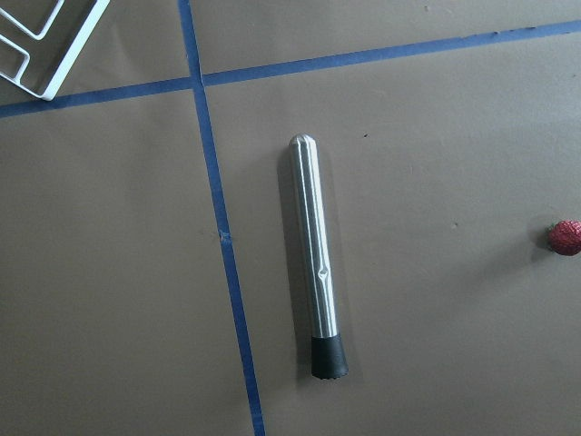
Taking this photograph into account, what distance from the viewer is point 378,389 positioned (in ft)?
1.26

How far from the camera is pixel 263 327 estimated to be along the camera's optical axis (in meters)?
0.37

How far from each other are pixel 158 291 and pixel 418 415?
26.2 cm

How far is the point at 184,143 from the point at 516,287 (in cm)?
32.4

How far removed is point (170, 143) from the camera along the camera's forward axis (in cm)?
35.8

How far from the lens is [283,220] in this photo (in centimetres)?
37.0

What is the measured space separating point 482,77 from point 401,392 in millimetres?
292

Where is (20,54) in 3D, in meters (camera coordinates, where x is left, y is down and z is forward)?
(0.220, -0.135, 0.341)

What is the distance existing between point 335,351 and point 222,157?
0.627ft

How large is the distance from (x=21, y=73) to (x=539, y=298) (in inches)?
19.28

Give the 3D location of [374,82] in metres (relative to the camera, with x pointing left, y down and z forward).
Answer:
(-0.072, -0.120, 0.366)

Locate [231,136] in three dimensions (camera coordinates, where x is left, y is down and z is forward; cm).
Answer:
(5.1, -7.2, 36.1)

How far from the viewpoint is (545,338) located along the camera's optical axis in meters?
0.39

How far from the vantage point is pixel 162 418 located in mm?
373

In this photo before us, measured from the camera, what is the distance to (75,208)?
356mm

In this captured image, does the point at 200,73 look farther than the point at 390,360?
No

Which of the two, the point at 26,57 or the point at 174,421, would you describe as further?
the point at 174,421

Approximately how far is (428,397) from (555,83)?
0.31 metres

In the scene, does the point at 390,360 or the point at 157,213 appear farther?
the point at 390,360

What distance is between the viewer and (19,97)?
1.135 feet

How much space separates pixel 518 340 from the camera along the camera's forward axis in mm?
391
